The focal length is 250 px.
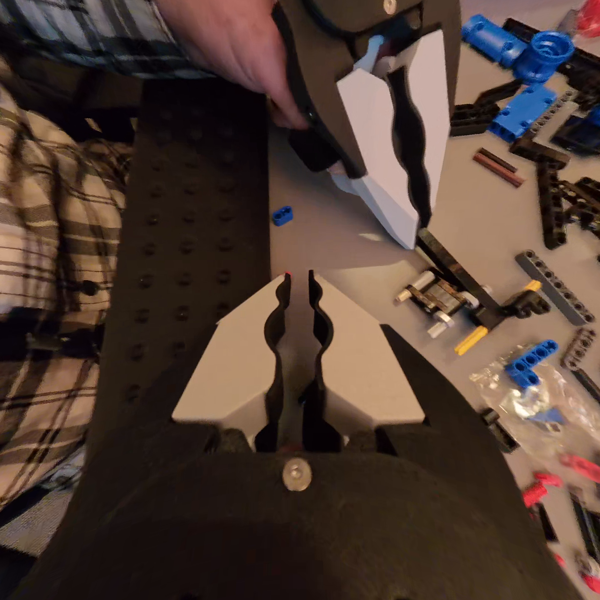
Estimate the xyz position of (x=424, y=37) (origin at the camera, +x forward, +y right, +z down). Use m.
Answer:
(0.118, 0.059, -0.123)

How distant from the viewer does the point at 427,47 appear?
0.394 ft

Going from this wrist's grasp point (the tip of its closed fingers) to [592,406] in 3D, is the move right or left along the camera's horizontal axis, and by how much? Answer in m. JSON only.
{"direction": "right", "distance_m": 0.168}

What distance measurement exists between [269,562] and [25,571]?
1.096 feet

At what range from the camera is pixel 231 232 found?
0.16 metres

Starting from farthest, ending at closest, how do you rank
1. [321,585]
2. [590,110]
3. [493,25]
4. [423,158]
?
[493,25]
[590,110]
[423,158]
[321,585]

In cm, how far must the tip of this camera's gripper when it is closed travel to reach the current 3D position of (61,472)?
26.9

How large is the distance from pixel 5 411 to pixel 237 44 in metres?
0.23

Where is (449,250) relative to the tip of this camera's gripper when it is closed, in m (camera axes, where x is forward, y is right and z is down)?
(0.022, 0.103, -0.019)

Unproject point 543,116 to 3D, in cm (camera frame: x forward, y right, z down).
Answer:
(19.5, 18.8, -14.2)

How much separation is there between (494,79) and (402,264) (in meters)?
0.19

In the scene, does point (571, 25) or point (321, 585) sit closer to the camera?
point (321, 585)

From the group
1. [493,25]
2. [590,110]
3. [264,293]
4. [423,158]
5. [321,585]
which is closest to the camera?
[321,585]

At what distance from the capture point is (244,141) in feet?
0.60

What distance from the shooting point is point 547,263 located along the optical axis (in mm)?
169

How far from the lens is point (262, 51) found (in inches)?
4.60

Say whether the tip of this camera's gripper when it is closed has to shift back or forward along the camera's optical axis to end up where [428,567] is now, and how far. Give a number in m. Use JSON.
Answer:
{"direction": "back", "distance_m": 0.114}

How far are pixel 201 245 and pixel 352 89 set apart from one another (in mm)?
115

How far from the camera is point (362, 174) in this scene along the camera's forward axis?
12.8 cm

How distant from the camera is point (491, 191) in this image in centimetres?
18.6

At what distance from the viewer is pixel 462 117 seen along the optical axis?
20.2 cm

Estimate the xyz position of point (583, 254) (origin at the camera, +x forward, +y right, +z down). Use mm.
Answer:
(170, 192, -31)

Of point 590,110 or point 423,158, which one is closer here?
point 423,158

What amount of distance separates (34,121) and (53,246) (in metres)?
0.11

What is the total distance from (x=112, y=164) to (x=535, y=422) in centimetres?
43.3

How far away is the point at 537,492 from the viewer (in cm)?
13.0

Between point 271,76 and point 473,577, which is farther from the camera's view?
point 271,76
